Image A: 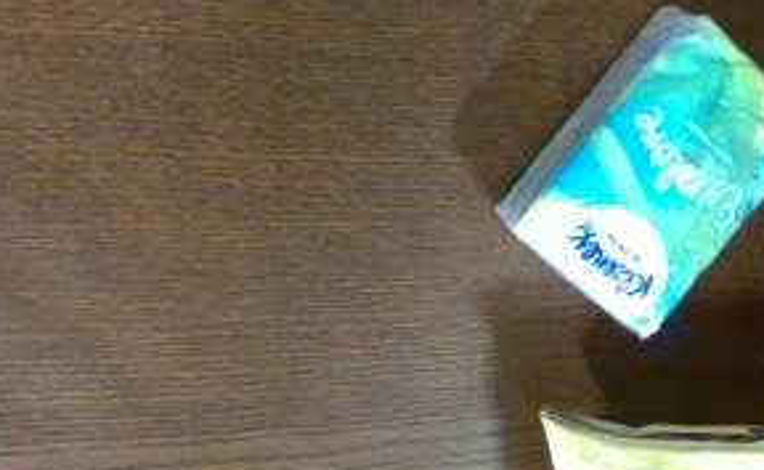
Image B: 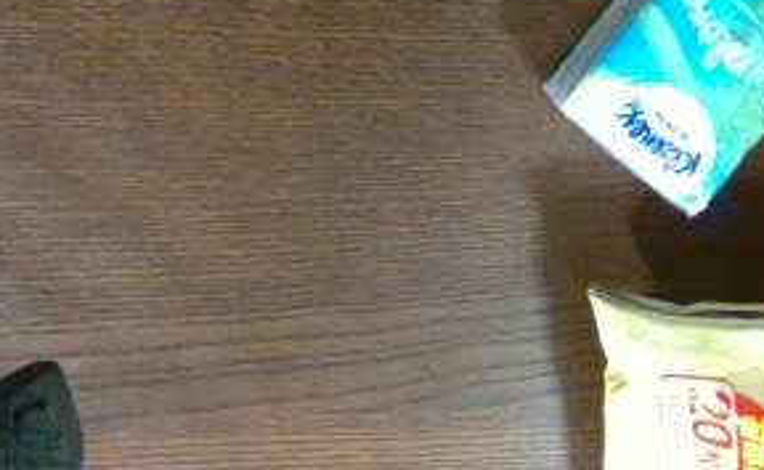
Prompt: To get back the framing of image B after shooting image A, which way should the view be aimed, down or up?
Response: down

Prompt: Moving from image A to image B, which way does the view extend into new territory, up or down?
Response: down

